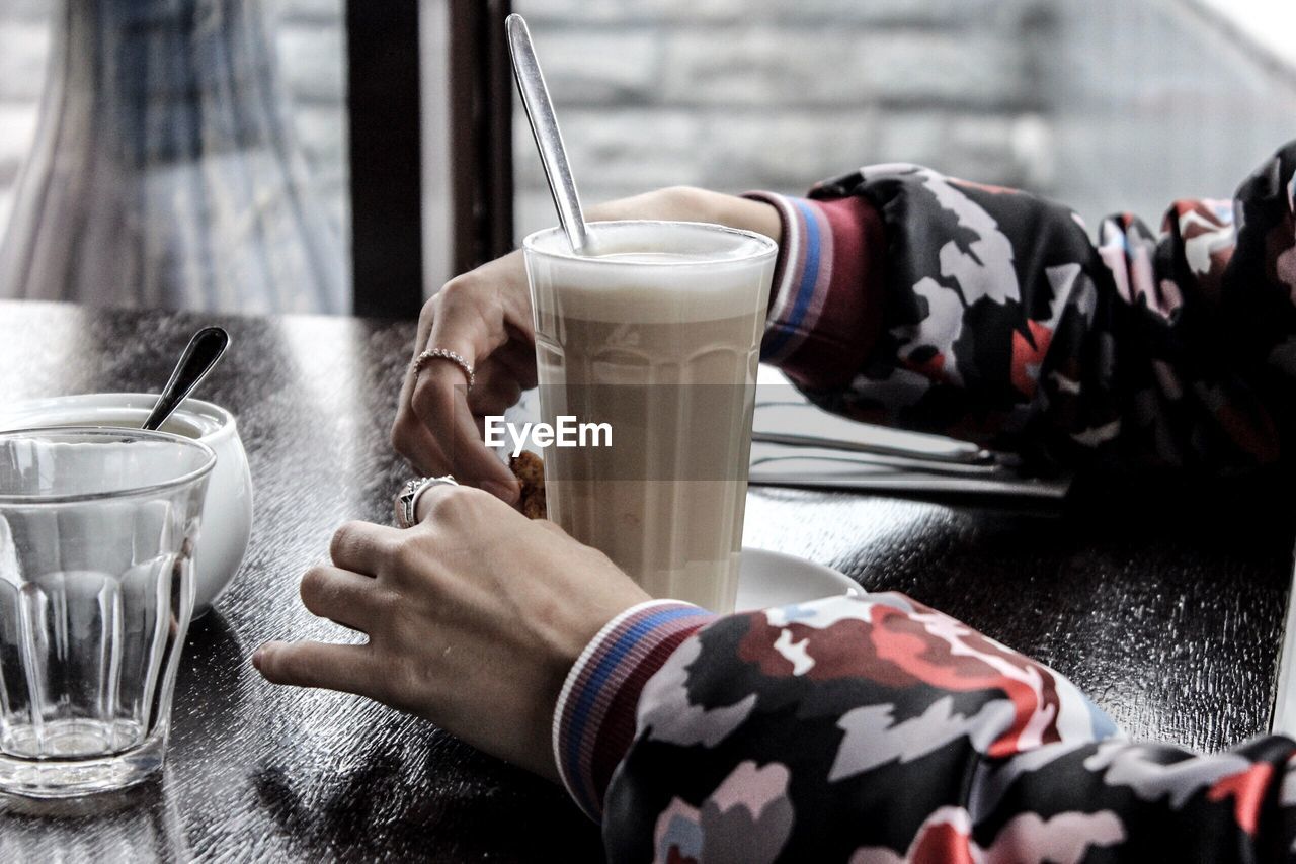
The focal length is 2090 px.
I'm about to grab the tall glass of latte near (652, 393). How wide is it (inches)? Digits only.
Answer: 3.0
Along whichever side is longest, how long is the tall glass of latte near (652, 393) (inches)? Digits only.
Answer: 5.4
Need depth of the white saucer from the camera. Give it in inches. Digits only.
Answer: 30.6
